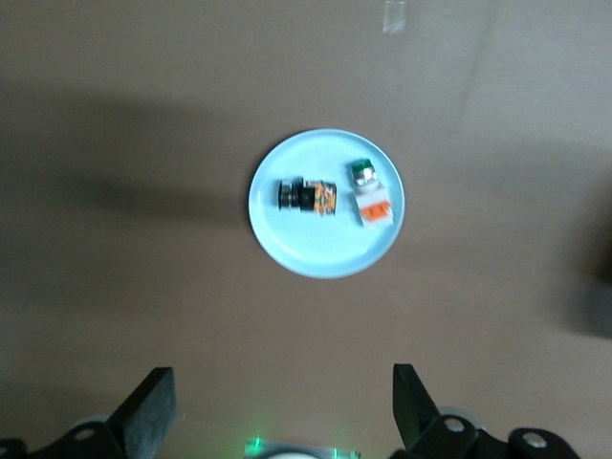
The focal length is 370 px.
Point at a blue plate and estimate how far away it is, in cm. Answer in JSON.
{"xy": [316, 246], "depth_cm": 47.4}
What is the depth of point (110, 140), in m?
0.428
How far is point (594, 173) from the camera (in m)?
0.437
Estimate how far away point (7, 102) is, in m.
0.413
